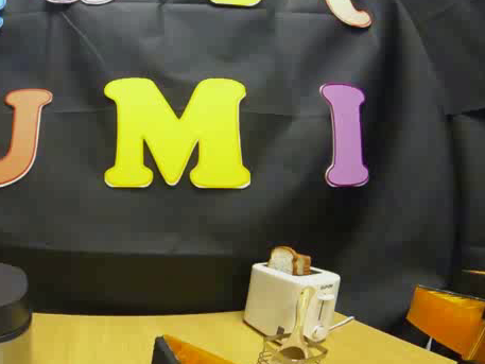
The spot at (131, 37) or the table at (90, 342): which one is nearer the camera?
the table at (90, 342)
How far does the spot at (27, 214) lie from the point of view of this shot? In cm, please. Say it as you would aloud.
sixty-four centimetres
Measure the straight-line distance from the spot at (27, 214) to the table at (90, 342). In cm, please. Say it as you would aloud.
thirty-seven centimetres
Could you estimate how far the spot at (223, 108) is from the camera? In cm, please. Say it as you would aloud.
eighty centimetres
